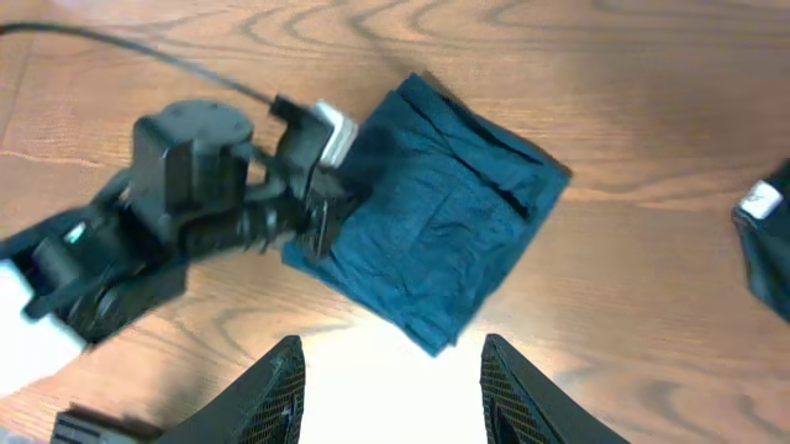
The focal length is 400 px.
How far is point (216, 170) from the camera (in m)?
0.26
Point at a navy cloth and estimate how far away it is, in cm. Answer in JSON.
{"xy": [464, 184], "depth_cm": 47.4}
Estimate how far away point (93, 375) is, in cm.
61.8
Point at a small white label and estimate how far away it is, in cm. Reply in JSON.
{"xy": [763, 199], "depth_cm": 40.6}
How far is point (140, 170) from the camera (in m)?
0.26
